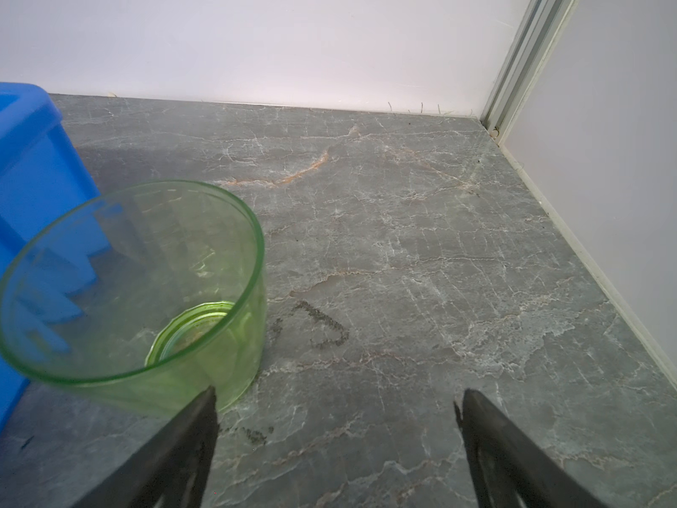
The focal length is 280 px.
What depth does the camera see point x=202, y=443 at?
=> approximately 3.4 in
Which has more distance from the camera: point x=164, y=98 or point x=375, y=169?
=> point x=164, y=98
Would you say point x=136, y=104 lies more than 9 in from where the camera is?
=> yes
